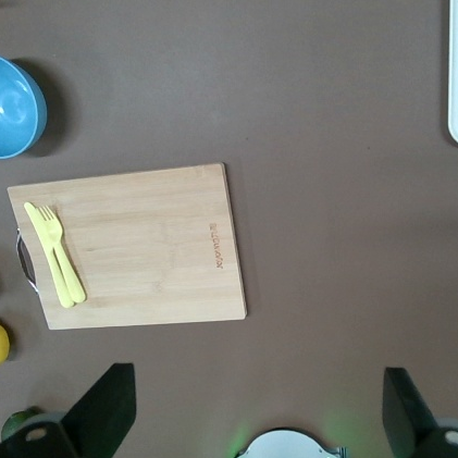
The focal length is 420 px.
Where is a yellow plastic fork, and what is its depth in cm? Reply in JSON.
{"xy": [54, 229], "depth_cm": 62.5}
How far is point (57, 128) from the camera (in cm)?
60.1
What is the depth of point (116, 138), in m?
0.598
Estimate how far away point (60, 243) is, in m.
0.632
